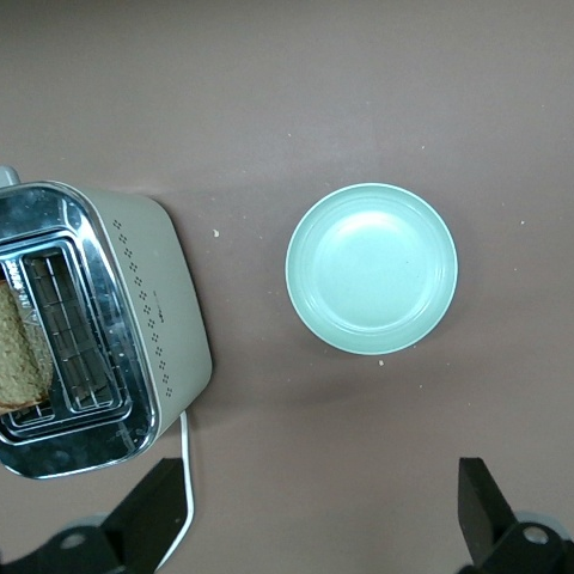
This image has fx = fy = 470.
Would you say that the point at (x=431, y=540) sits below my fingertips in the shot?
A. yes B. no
A. yes
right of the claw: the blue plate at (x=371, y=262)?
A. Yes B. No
A. Yes
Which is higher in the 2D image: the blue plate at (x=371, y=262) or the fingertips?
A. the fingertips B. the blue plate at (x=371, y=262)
B. the blue plate at (x=371, y=262)
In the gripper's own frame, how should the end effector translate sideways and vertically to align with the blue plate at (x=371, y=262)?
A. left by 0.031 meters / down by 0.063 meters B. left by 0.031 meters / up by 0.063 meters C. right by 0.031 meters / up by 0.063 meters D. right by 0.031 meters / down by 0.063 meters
C. right by 0.031 meters / up by 0.063 meters
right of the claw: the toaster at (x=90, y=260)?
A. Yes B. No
B. No
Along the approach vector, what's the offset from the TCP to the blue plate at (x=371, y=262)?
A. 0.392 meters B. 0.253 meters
A. 0.392 meters
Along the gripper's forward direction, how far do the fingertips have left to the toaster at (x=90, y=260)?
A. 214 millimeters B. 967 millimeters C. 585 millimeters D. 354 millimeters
A. 214 millimeters
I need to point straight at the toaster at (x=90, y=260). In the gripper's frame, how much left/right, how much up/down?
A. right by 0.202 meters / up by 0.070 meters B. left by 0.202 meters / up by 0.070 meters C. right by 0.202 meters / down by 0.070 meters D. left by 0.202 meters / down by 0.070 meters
B. left by 0.202 meters / up by 0.070 meters
